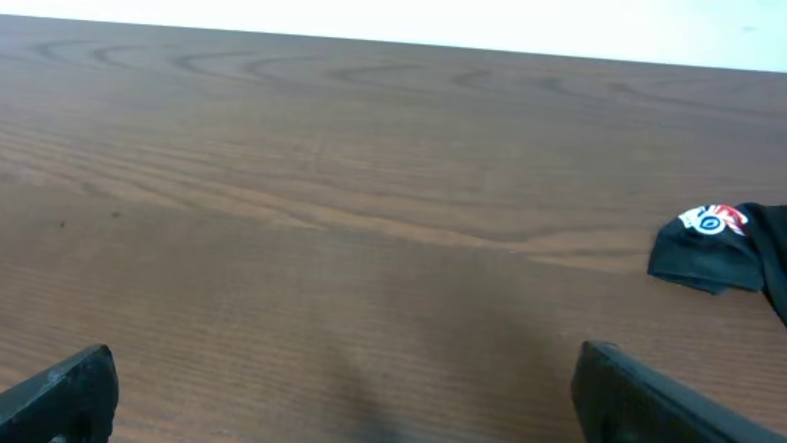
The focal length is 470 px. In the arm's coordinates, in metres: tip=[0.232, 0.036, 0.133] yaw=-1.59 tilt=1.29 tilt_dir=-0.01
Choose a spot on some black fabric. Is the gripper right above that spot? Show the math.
Black fabric: at (737, 250)
Spot straight below the gripper: below the picture
Error right in the picture ≈ 0.244 m
Error up in the picture ≈ 0.158 m
Picture right, in the arm's axes = (cos(yaw), sin(yaw)) = (cos(-1.59), sin(-1.59)) = (-0.019, -1.000)
Picture up, in the arm's axes = (-sin(yaw), cos(yaw)) = (1.000, -0.019)
Move = error right * picture right + error up * picture up = 0.244 * (-0.019, -1.000) + 0.158 * (1.000, -0.019) = (0.153, -0.247) m
New position = tip + move = (0.232, 0.036) + (0.153, -0.247) = (0.385, -0.211) m
Length of the move = sqrt(0.153^2 + (-0.247)^2) = 0.291 m
Lined up (within 0.02 m)? 0.291 >= 0.02, so no
